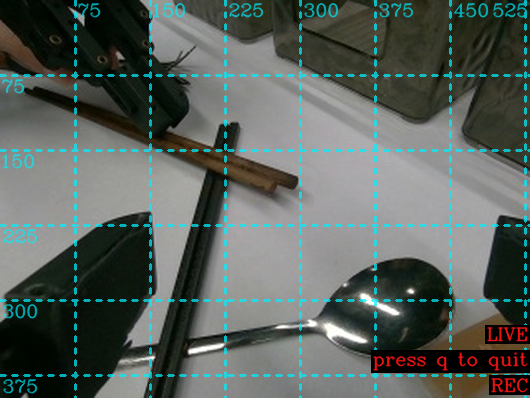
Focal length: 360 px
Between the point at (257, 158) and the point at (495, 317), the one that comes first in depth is the point at (495, 317).
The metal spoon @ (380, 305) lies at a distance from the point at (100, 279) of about 10 cm.
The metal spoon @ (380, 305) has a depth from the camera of 13 cm.
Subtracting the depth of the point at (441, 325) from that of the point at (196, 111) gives 14 cm.
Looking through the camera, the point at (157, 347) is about 15 cm away.
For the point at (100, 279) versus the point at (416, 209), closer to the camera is the point at (100, 279).
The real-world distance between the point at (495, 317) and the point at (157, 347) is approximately 13 cm.
